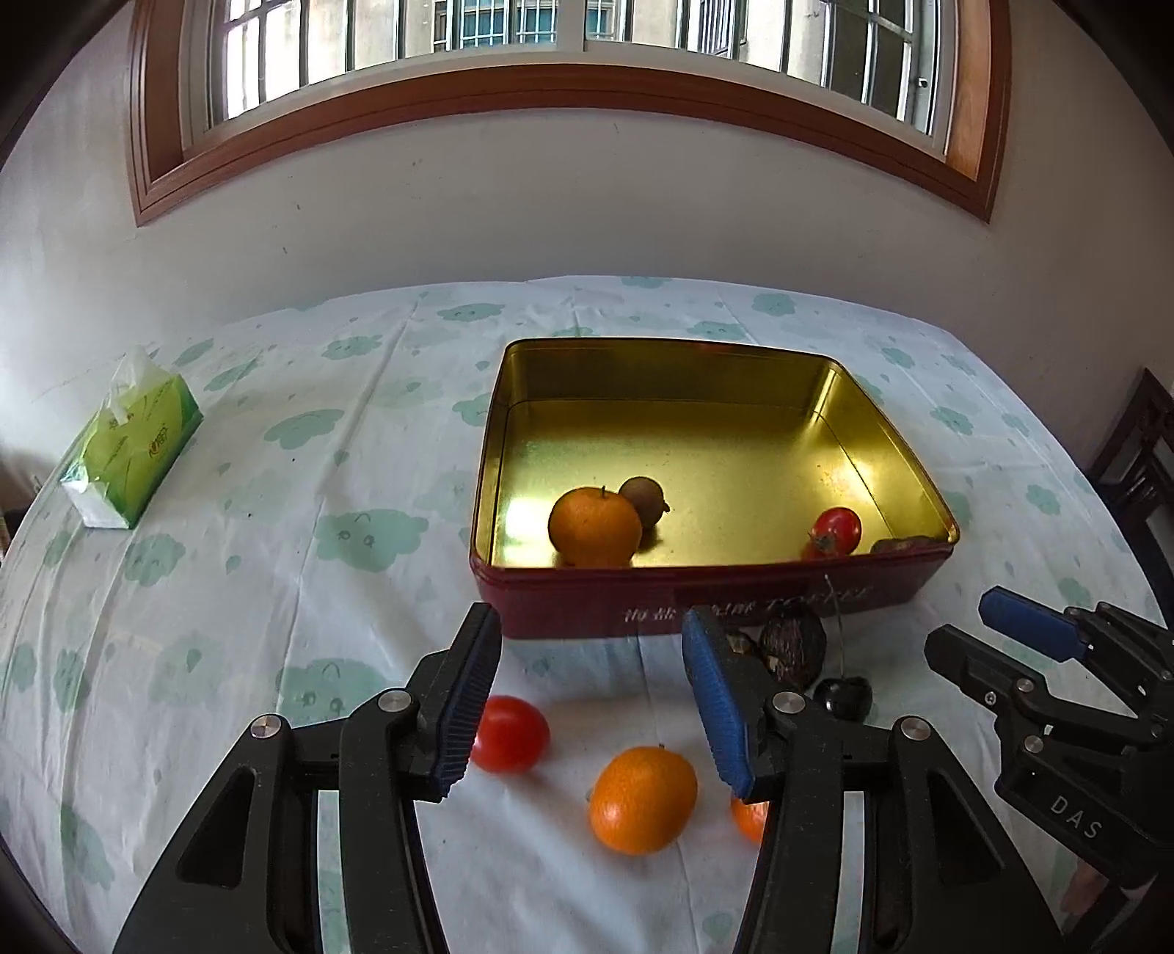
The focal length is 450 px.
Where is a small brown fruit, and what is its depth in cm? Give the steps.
Location: (646, 494)
Edge pixels: (631, 477), (659, 518)
Apparent span = √((659 - 631)² + (518 - 477)²) = 50 px
Physical span ≈ 2.4 cm
Distance = focal length × physical span / apparent span = 450 × 2.4 / 50 = 21.6 cm
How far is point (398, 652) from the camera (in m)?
0.179
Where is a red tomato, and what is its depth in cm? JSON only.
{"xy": [511, 740], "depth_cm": 13.7}
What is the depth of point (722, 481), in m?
0.262
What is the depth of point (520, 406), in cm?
30.2
